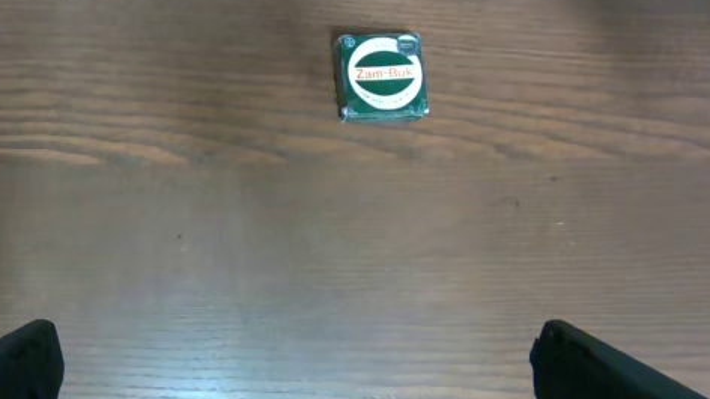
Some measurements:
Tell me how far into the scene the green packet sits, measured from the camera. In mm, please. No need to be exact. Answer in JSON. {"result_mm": 362}
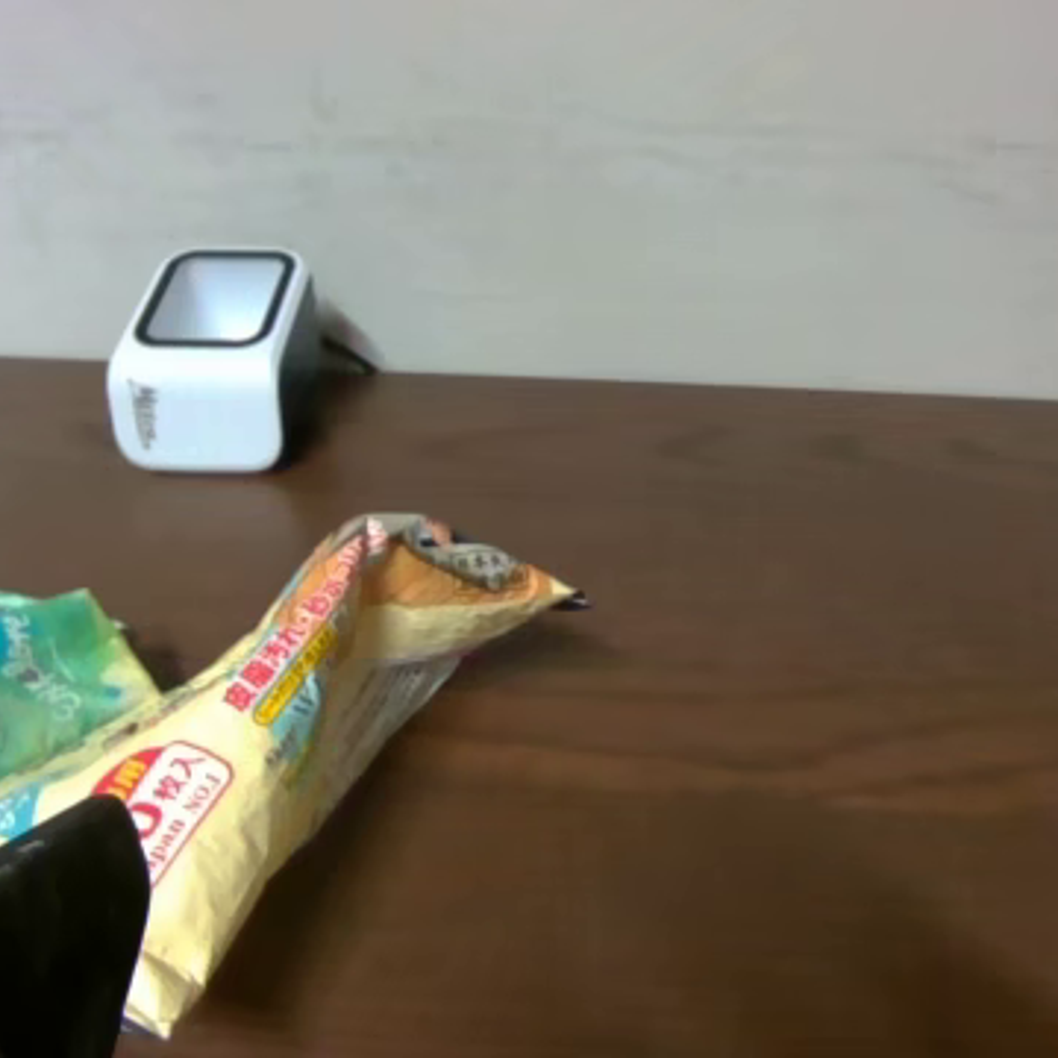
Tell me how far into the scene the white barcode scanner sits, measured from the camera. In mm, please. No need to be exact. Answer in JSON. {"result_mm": 478}
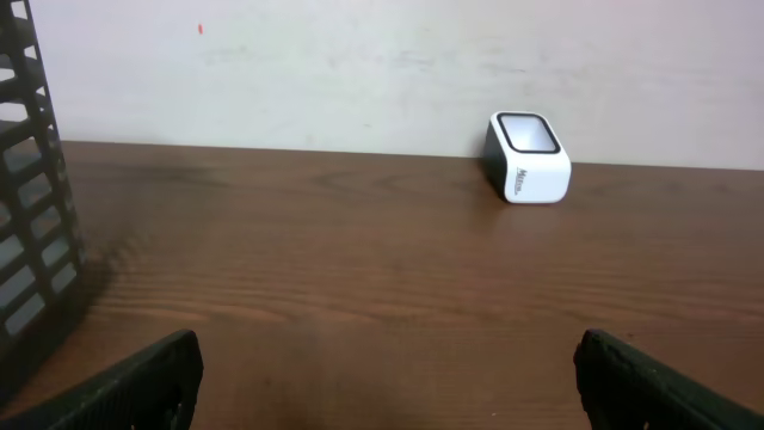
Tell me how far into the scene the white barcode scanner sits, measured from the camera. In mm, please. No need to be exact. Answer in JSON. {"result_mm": 481}
